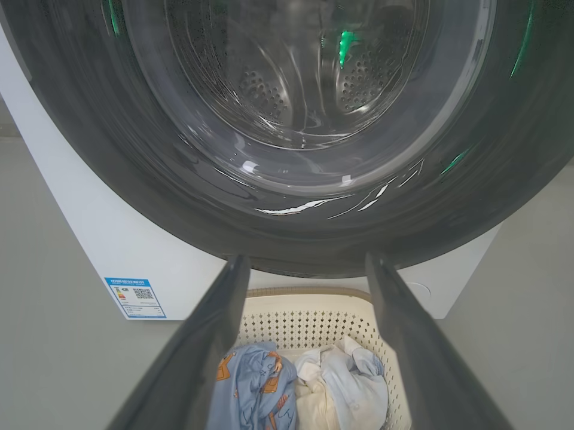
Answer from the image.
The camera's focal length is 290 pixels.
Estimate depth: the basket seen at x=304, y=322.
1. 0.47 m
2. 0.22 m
1
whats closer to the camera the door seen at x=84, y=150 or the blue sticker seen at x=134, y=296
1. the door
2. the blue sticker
1
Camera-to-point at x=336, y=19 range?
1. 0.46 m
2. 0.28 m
2
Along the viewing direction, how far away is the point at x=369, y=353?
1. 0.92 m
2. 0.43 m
2
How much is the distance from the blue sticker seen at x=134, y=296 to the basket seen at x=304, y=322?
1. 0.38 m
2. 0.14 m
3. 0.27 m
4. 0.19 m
3
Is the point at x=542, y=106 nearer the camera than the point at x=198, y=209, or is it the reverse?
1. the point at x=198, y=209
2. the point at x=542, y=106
2
